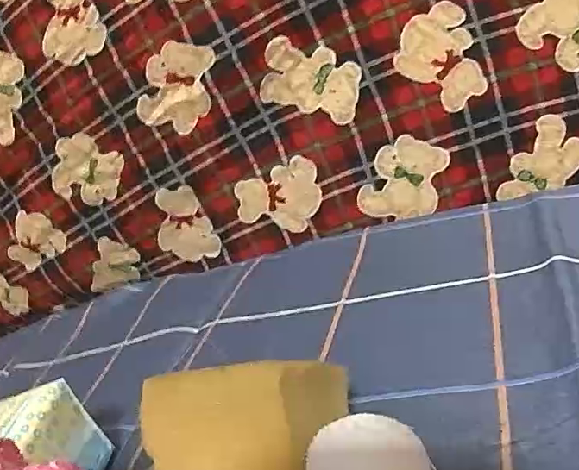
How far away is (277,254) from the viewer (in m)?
0.420

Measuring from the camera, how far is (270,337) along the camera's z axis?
306mm

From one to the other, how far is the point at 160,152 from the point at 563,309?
31.7 centimetres

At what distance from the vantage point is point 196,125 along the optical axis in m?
0.402

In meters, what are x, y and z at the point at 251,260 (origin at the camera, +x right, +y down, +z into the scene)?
(-0.031, 0.020, 0.436)

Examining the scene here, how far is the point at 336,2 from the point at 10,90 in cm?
27.3

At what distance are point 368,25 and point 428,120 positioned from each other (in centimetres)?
8.2

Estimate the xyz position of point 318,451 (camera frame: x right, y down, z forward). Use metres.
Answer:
(0.006, 0.053, 0.122)

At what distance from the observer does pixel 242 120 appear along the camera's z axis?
0.397m

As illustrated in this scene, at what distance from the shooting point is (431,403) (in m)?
0.204

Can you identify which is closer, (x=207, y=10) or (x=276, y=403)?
(x=276, y=403)

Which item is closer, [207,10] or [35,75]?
[207,10]

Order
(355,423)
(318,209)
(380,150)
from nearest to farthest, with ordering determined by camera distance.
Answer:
(355,423) → (380,150) → (318,209)

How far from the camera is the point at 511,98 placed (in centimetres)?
34.3

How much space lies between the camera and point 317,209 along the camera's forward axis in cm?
42.1

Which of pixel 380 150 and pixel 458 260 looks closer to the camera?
pixel 458 260

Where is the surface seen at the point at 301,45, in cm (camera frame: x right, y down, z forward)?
(0.3, -13.7, 36.4)

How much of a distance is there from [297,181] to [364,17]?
13.6 centimetres

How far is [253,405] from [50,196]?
37.5 centimetres

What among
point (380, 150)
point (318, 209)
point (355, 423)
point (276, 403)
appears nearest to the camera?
point (355, 423)

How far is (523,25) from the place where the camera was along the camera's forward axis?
1.044ft

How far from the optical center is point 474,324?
0.243 metres

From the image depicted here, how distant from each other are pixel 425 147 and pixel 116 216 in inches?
10.36
